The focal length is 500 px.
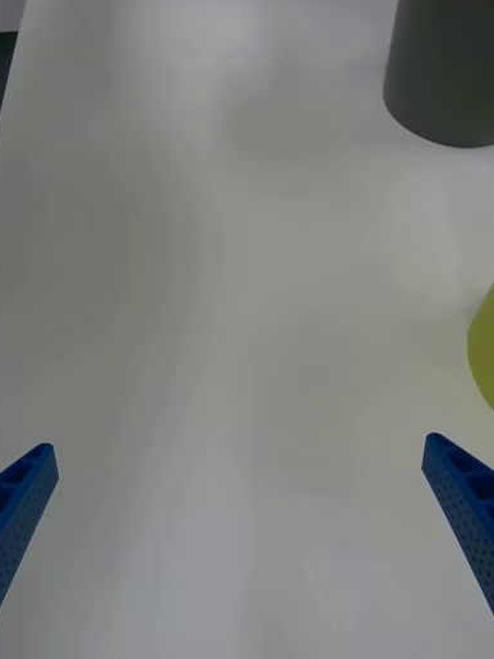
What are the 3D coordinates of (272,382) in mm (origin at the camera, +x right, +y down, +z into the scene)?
(20, 41, 394)

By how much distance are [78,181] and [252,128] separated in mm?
191

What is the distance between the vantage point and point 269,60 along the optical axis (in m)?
0.581

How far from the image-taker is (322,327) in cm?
42.1

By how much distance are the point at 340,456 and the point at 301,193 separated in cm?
25.6

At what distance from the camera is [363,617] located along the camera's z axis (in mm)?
325

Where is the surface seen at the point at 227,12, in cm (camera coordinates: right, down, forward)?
(-2.5, -40.9, 62.4)

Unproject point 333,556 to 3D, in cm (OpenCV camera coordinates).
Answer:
(5.8, 15.1, 34.0)

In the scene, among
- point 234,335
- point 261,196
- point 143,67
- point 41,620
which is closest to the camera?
point 41,620

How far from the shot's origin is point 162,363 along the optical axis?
0.393 meters

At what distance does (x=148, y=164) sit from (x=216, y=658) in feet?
1.355

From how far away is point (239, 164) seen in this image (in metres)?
0.502

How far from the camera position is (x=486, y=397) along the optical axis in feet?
1.325

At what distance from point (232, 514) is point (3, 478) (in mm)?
230

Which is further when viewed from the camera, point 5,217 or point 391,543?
point 5,217

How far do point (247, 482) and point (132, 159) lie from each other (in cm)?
32.7

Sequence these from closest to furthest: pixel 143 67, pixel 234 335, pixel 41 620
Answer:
pixel 41 620
pixel 234 335
pixel 143 67

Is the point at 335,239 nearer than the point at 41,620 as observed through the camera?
No

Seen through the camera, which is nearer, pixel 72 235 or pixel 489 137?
pixel 72 235

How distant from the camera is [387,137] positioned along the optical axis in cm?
53.8

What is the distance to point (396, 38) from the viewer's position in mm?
495

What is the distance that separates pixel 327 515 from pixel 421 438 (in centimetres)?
9.5

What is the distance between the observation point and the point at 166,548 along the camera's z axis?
0.332 meters
